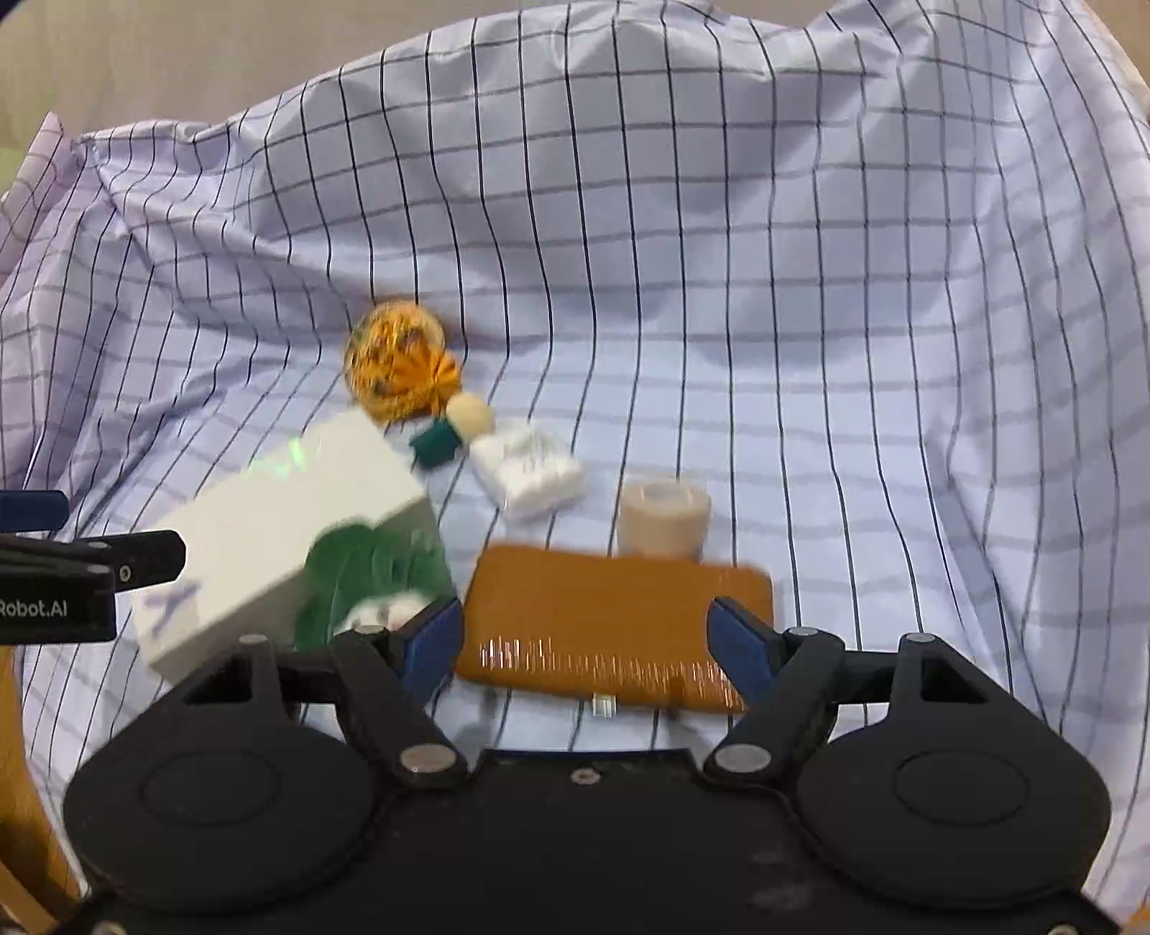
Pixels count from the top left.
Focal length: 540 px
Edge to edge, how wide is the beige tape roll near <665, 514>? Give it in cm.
4.8
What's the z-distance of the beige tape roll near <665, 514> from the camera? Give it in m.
0.273
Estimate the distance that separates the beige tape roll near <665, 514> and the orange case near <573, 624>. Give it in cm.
7.4
